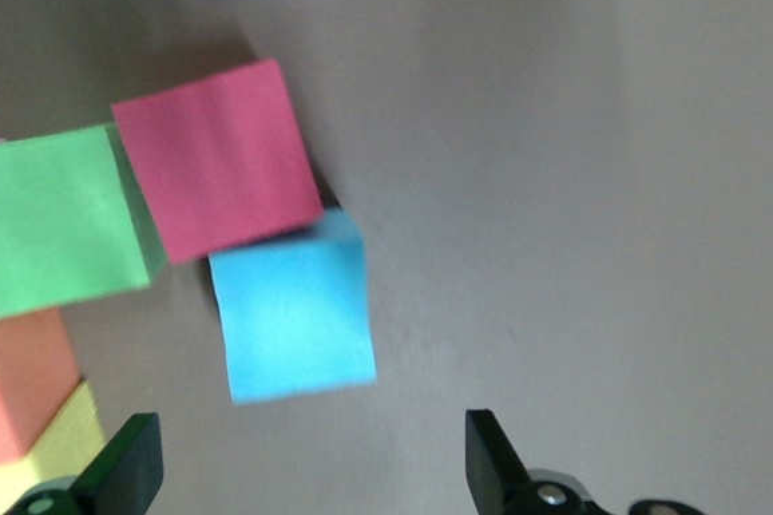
(1) Which side of the green block near (46, 216) needs a block so the light blue block near (293, 302) can't slide sideways into it, left or right, from the camera's view?
Solution: Right.
(2) If the light blue block near (293, 302) should be pushed toward the green block near (46, 216), do the fingers go on its right or left side in the camera image?
Solution: Right.
